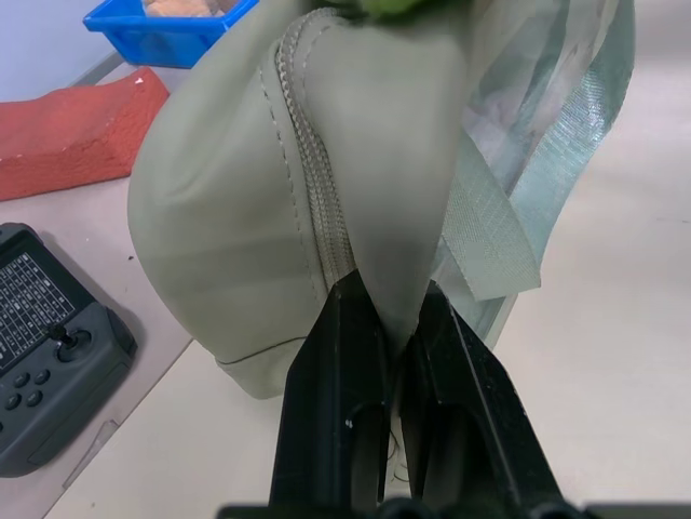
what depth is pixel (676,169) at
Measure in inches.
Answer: 8.9 inches
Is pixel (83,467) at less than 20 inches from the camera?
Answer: yes
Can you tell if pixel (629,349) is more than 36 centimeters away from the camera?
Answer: no
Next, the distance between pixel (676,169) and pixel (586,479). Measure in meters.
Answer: 0.173 meters
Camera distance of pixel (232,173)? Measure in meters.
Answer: 0.083 meters
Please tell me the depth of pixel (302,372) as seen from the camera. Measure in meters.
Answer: 0.064 meters
